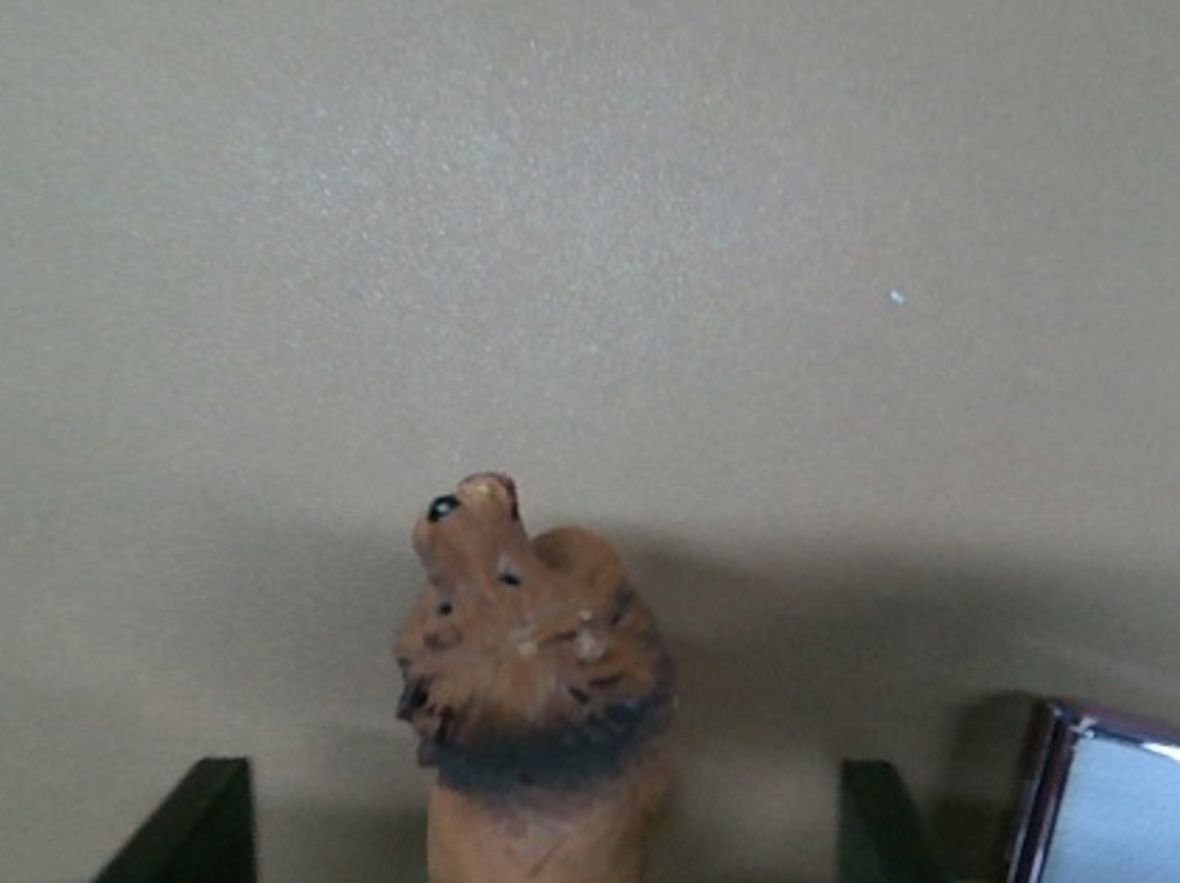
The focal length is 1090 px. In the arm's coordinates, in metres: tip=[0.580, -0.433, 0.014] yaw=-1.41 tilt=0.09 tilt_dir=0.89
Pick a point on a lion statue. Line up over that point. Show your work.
Lion statue: at (527, 778)
Where the gripper would land: (547, 793)
Offset right in the image: about 0.003 m
Offset up in the image: about 0.018 m
Image right, in the arm's axes = (cos(yaw), sin(yaw)) = (cos(-1.41), sin(-1.41)) = (0.160, -0.987)
Image up, in the arm's axes = (-sin(yaw), cos(yaw)) = (0.987, 0.160)
Move = offset right * image right + offset up * image up = 0.003 * (0.160, -0.987) + 0.018 * (0.987, 0.160) = (0.018, 0.000) m
New position = tip + move = (0.580, -0.433) + (0.018, 0.000) = (0.598, -0.433) m
Length of the move = sqrt(0.018^2 + 0.000^2) = 0.018 m
Already lined up (within 0.02 m)? 0.018 < 0.02, so yes
